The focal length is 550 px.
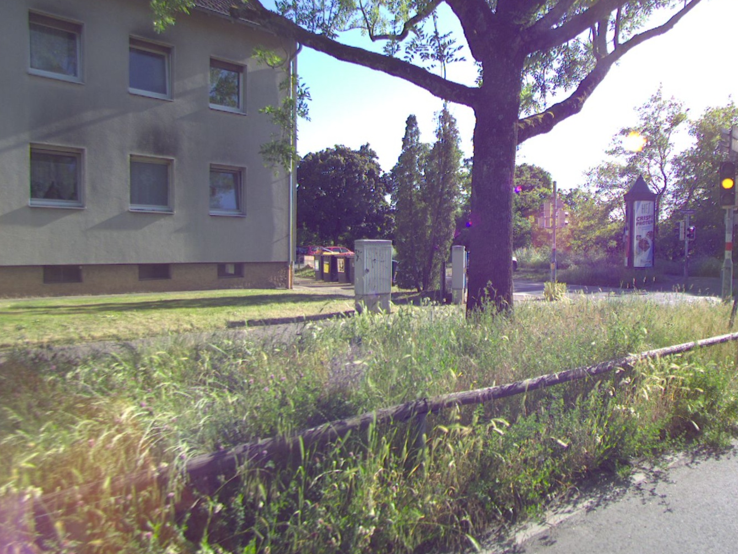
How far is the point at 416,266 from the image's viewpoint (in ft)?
52.3

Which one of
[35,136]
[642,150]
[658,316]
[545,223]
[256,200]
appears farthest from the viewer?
[642,150]

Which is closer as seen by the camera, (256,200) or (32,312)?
(32,312)

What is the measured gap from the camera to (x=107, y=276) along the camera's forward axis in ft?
44.5

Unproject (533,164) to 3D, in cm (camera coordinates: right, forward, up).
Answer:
(1769, 5699, 1158)

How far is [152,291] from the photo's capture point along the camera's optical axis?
46.2 ft

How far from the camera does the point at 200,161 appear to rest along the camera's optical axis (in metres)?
14.7

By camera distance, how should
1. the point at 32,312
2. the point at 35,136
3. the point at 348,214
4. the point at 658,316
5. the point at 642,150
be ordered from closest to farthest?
the point at 658,316 → the point at 32,312 → the point at 35,136 → the point at 642,150 → the point at 348,214

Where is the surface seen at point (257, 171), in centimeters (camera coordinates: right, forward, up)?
(-316, 1576, 290)

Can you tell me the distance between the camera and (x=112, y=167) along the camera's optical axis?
13.4m

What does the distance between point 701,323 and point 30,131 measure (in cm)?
1330

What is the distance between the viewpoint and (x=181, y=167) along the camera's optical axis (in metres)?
14.4

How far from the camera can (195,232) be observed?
1477 cm

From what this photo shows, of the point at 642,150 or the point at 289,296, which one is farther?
the point at 642,150

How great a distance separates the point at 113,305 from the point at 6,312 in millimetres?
1601

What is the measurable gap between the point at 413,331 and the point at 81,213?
402 inches

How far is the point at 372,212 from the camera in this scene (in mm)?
57188

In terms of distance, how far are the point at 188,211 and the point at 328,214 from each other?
138 feet

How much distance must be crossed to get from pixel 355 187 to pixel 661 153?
2830cm

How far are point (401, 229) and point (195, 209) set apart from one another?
18.3 ft

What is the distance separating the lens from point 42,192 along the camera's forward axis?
42.4 ft

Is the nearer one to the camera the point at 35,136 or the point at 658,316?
the point at 658,316

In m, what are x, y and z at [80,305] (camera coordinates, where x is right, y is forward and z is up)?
(-5.27, 10.56, -0.49)
